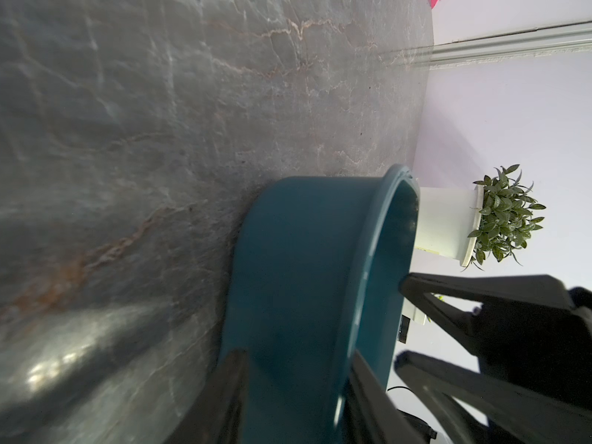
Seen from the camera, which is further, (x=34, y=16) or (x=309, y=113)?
(x=309, y=113)

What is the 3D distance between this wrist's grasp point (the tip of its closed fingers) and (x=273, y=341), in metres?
0.008

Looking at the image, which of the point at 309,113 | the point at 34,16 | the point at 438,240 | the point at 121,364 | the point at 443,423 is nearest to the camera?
the point at 34,16

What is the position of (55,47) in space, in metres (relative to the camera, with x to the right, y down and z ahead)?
(-0.059, -0.040, 0.058)

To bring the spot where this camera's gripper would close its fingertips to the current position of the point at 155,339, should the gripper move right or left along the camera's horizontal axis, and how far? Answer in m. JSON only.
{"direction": "left", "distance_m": 0.051}

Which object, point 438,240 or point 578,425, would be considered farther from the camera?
point 438,240

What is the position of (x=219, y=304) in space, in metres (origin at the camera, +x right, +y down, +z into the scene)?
(-0.038, 0.038, 0.123)

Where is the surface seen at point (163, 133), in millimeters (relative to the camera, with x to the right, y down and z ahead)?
(-46, -29, 84)

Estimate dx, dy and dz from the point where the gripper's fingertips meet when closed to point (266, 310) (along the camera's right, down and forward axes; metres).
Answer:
(-0.008, -0.016, 0.005)

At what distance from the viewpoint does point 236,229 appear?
0.123m

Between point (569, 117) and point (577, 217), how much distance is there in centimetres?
20.5

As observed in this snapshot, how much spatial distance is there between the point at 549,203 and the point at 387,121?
53.8cm

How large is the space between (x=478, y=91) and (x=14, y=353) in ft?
2.723

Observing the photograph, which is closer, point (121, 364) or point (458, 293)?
point (121, 364)

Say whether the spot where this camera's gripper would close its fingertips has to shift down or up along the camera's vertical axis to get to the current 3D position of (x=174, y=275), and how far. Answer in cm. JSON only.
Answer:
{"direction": "up", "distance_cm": 3.0}

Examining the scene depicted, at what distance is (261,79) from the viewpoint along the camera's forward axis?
0.121 meters

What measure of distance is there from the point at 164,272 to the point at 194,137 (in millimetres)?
50

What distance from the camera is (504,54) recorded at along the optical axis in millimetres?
583

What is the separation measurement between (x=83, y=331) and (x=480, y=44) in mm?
821

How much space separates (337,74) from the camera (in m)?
0.191

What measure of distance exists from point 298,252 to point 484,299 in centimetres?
10.8

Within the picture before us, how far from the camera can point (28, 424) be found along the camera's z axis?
66 mm

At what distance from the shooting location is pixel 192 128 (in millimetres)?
93

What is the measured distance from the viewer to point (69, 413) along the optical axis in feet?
0.243

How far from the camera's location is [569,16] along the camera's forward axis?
0.506 m

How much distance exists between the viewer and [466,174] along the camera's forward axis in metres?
0.655

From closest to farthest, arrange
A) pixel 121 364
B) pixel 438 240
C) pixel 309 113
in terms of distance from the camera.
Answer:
pixel 121 364 < pixel 309 113 < pixel 438 240
